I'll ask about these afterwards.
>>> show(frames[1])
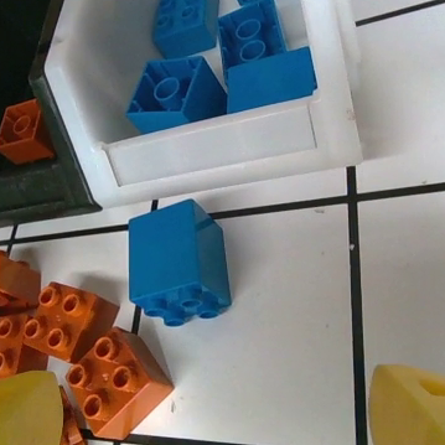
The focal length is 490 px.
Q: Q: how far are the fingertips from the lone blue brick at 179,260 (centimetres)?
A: ~10 centimetres.
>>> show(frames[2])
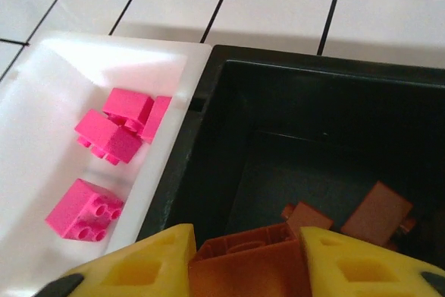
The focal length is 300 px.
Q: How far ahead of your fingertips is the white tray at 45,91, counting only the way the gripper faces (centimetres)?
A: ~11 centimetres.
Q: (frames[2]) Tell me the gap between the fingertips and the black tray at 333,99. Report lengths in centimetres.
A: ~8 centimetres.
